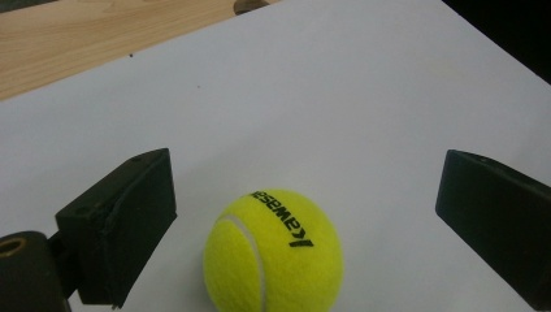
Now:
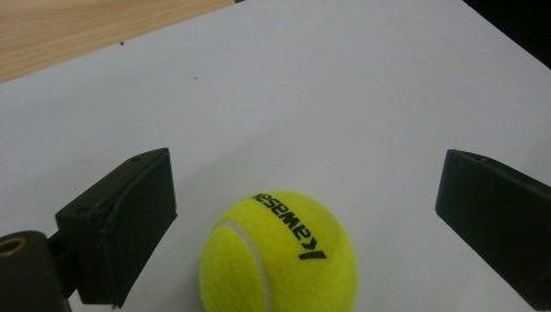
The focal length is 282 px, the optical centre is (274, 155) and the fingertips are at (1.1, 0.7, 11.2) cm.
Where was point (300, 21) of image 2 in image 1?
[297, 32]
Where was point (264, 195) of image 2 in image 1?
[260, 193]
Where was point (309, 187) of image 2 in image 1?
[304, 187]
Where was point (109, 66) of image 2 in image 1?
[119, 77]
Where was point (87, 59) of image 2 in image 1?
[100, 70]
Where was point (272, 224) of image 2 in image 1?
[267, 217]
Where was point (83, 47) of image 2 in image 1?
[95, 58]
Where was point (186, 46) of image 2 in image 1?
[189, 56]
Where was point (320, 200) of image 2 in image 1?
[313, 199]
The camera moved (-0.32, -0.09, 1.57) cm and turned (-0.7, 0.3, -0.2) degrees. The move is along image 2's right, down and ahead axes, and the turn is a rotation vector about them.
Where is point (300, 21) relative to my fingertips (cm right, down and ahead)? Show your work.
Match in image 1: (297, 32)
Lens distortion: small
With the camera's turn undone = (297, 32) rotated by (0.7, -0.3, 0.2) degrees = (296, 28)
Shift in y = 28 - 21 = 7 px, too small to triangulate
Depth ~ 25.8 cm
Right of the camera = (x - centre x) * depth / focal length = (300 - 274) * 25.8 / 282 = 2.4 cm
Down from the camera = (y - centre y) * depth / focal length = (21 - 155) * 25.8 / 282 = -12.3 cm
Offset = (right, down, depth) - fingertips = (2.4, -12.3, 25.8) - (1.1, 0.7, 11.2) = (1.3, -13.0, 14.6) cm
Between the fingers? no
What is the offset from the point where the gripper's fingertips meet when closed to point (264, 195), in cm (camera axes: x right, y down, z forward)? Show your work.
Match in image 1: (260, 193)
Lens distortion: small
With the camera's turn undone = (260, 193) rotated by (0.7, -0.3, 0.2) degrees = (258, 189)
Shift in x = 258 - 264 = -6 px, too small to triangulate
Depth ~ 11.9 cm
Right of the camera = (x - centre x) * depth / focal length = (264 - 274) * 11.9 / 282 = -0.4 cm
Down from the camera = (y - centre y) * depth / focal length = (195 - 155) * 11.9 / 282 = 1.7 cm
Offset = (right, down, depth) - fingertips = (-0.4, 1.7, 11.9) - (1.1, 0.7, 11.2) = (-1.5, 1.0, 0.7) cm
Between the fingers? maybe
